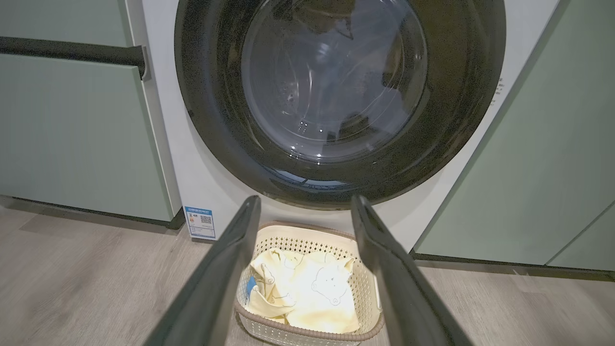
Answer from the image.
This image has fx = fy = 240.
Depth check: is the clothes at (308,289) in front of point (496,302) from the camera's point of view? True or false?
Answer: True
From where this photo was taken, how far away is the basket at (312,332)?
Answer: Estimated at 0.38 meters.
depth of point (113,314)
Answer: Approximately 0.50 meters.
